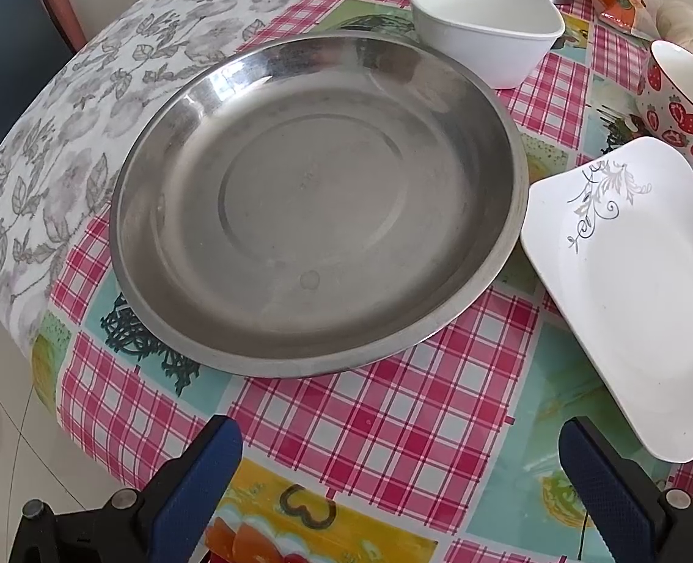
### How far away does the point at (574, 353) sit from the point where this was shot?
164 millimeters

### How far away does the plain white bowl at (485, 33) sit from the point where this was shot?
179 millimeters

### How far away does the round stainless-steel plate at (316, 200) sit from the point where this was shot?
211 millimeters

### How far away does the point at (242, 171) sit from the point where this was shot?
225 millimeters

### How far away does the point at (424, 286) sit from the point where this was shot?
181 millimeters

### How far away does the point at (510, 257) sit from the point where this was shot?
187 millimeters

